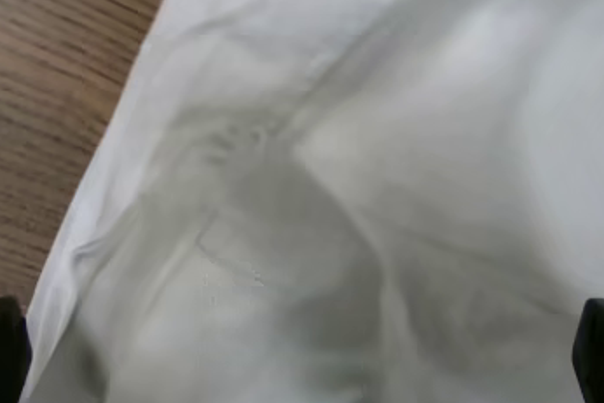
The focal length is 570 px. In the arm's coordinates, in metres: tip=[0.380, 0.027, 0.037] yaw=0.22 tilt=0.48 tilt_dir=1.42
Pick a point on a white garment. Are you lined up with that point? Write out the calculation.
White garment: at (442, 142)
Where the gripper would land: (266, 258)
Gap right in the image ≈ 0.048 m
Gap up in the image ≈ 0.029 m
Image right, in the arm's axes = (cos(yaw), sin(yaw)) = (cos(0.22), sin(0.22)) = (0.976, 0.218)
Image up, in the arm's axes = (-sin(yaw), cos(yaw)) = (-0.218, 0.976)
Move = gap right · image right + gap up · image up = 0.048 · (0.976, 0.218) + 0.029 · (-0.218, 0.976) = (0.041, 0.039) m
Target = tip + move = (0.380, 0.027) + (0.041, 0.039) = (0.421, 0.066) m
Distance to move = √(0.041² + 0.039²) = 0.057 m
Lined up (within 0.02 m)? 0.057 ≥ 0.02, so no
